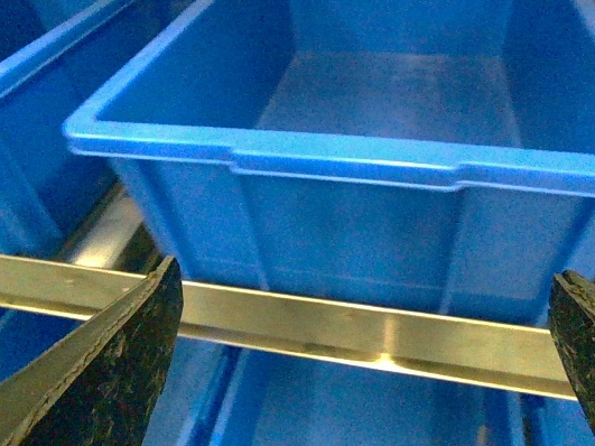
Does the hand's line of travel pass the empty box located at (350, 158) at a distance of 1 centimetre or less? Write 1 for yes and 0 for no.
0

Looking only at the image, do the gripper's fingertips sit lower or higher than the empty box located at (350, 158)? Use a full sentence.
In the image, the gripper's fingertips appear lower than the empty box located at (350, 158).

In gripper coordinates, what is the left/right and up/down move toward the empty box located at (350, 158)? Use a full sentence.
To center the empty box located at (350, 158) on the tool axis, the gripper moves 4 millimetres to the right and 34 millimetres down.

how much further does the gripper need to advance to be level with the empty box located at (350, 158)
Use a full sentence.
For the fingertips to be even with the empty box located at (350, 158), the arm must advance 125 millimetres.

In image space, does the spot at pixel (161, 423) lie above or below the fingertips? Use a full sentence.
In the frame, the spot at pixel (161, 423) is below the fingertips.

